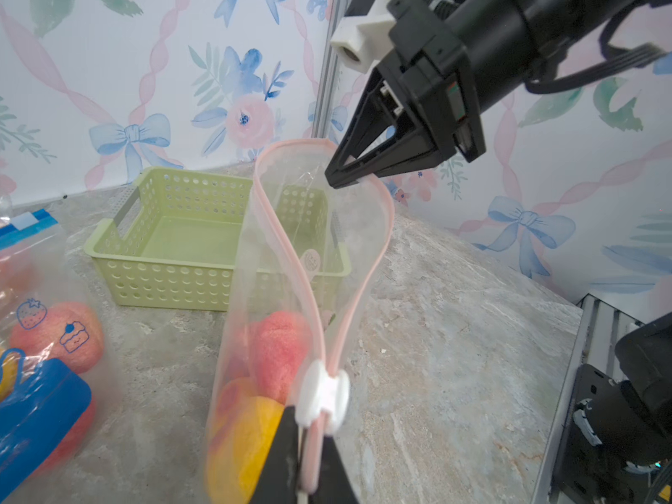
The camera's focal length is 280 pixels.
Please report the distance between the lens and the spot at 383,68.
Roughly 19 cm
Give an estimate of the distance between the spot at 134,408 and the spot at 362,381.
Roughly 24 cm
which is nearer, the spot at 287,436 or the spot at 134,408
The spot at 287,436
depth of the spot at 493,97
Roughly 17 cm
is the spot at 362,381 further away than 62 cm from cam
No
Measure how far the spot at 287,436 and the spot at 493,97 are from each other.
Roughly 19 cm
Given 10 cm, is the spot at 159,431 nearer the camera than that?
No
